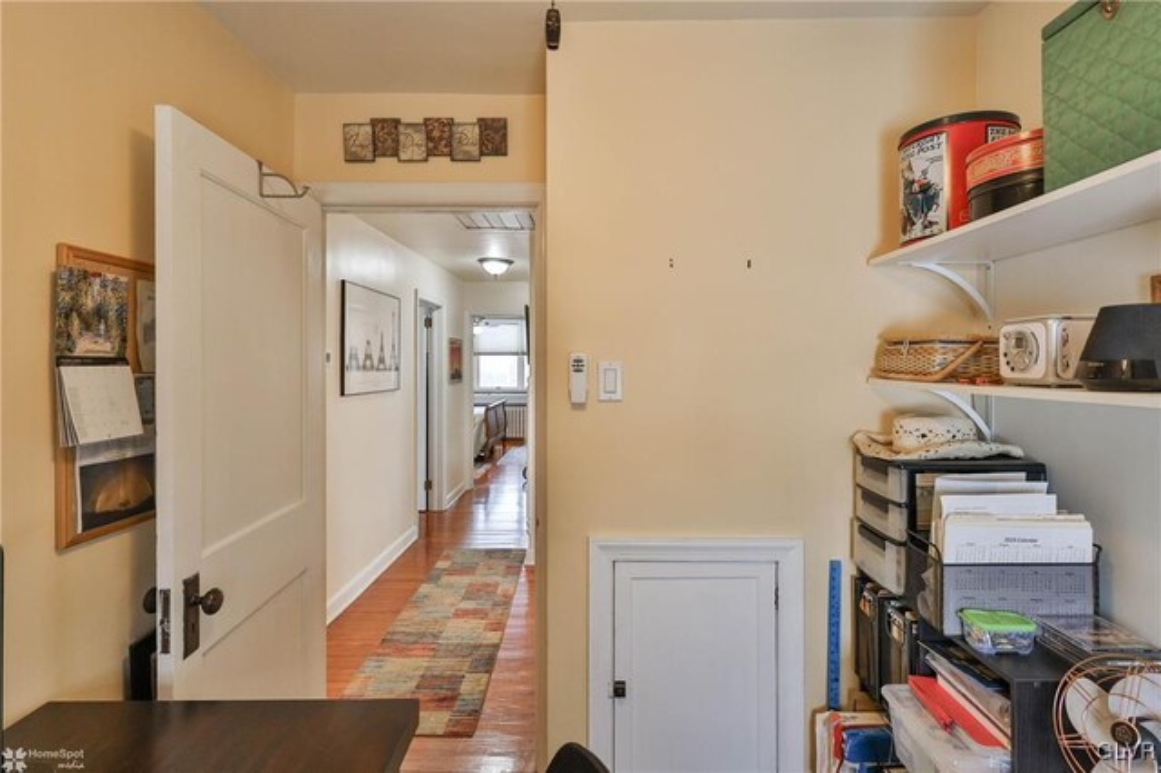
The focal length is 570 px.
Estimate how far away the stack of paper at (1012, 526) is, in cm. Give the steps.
Edges: (931, 523), (1092, 530)
True size ≈ 33.4 cm
Apparent size = √((1092 − 931)² + (530 − 523)²) = 161 px
Depth = focal length × true size ÷ apparent size = 570 × 33.4 ÷ 161 = 118.2 cm
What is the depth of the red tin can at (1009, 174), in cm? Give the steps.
Edges: (1041, 129), (969, 220)
True size ≈ 23.0 cm
Apparent size = √((1041 − 969)² + (220 − 129)²) = 116 px
Depth = focal length × true size ÷ apparent size = 570 × 23.0 ÷ 116 = 113.0 cm
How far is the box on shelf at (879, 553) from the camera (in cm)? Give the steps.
Edges: (854, 520), (901, 595)
True size ≈ 22.9 cm
Apparent size = √((901 − 854)² + (595 − 520)²) = 89 px
Depth = focal length × true size ÷ apparent size = 570 × 22.9 ÷ 89 = 146.7 cm
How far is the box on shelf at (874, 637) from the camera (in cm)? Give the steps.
Edges: (874, 583), (874, 701)
True size ≈ 31.9 cm
Apparent size = 701 − 583 = 118 px
Depth = focal length × true size ÷ apparent size = 570 × 31.9 ÷ 118 = 154.1 cm
